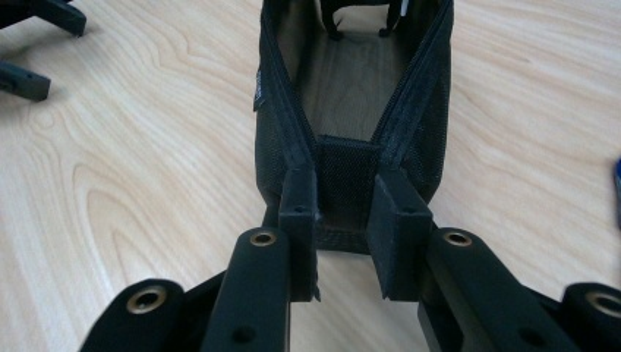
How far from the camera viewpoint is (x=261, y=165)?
0.349ft

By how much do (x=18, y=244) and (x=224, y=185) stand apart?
119 millimetres

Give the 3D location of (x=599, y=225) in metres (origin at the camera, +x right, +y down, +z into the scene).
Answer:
(0.144, 0.025, 0.157)

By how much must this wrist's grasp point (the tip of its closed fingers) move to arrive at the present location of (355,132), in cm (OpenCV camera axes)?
(2.0, -3.4, 9.1)

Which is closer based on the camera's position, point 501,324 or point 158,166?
point 501,324

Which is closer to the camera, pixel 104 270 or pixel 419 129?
pixel 419 129

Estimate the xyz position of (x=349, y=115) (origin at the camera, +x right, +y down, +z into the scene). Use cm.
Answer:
(2.6, -4.0, 21.2)

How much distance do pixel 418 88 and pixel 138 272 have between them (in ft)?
0.516

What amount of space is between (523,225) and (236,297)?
160mm

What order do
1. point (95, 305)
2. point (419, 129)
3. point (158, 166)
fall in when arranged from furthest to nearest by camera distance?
point (158, 166), point (95, 305), point (419, 129)

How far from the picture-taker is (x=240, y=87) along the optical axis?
241mm

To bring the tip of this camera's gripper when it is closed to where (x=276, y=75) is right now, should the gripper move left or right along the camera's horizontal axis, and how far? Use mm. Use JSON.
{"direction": "left", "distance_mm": 21}

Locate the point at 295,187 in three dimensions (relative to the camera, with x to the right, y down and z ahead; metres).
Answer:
(-0.004, 0.003, 0.084)

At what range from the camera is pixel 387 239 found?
0.260ft

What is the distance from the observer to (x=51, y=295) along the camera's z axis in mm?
159

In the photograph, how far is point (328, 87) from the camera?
228 millimetres

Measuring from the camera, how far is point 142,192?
191 millimetres

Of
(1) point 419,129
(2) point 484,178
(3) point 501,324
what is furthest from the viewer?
(2) point 484,178

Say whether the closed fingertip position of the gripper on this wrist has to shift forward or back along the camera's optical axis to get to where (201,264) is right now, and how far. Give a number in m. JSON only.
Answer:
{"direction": "forward", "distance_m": 0.049}

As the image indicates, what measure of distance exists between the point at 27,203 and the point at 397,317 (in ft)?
0.735

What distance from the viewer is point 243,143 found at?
0.208 m

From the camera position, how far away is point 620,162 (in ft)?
0.561

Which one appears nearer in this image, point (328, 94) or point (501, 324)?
point (501, 324)

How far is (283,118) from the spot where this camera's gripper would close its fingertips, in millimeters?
32

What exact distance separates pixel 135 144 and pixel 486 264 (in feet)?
0.723

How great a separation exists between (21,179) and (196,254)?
0.141 m

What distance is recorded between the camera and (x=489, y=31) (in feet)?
0.844
